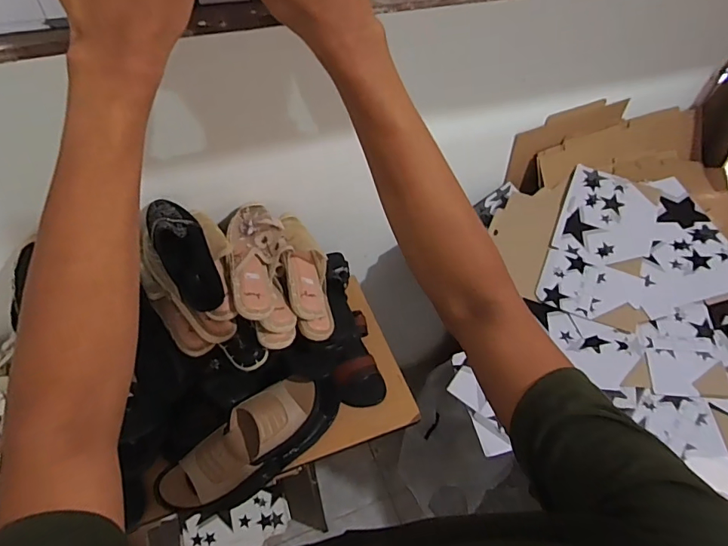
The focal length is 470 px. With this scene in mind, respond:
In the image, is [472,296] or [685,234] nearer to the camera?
[472,296]

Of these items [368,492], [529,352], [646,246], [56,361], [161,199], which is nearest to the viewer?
[56,361]

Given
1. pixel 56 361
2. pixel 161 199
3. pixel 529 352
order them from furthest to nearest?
pixel 161 199
pixel 529 352
pixel 56 361

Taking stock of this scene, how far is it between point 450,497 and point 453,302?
134.7 centimetres

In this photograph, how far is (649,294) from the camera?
0.993 metres

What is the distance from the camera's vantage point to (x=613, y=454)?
11.88 inches

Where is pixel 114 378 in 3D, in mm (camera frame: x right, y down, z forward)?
(-172, 72, 320)

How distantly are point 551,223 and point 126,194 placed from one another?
0.991 m

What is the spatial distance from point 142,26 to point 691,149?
145.3cm

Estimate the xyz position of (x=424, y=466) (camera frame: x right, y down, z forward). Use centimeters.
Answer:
(20.7, 66.3, 159.5)

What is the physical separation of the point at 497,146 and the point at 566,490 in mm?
955

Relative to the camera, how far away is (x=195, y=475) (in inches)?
31.47

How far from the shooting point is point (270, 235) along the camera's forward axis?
85.6 cm

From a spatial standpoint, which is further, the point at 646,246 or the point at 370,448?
the point at 370,448

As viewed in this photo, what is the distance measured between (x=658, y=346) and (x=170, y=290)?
3.075ft

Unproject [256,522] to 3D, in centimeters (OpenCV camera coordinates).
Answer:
(-29.3, 68.5, 127.6)

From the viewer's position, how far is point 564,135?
3.767 ft

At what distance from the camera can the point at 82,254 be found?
0.984 feet

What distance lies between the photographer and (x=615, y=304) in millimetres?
986

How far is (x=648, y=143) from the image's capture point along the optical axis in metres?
1.235

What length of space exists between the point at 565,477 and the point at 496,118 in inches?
37.36

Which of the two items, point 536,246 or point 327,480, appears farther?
point 327,480

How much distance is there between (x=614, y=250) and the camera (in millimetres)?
1062
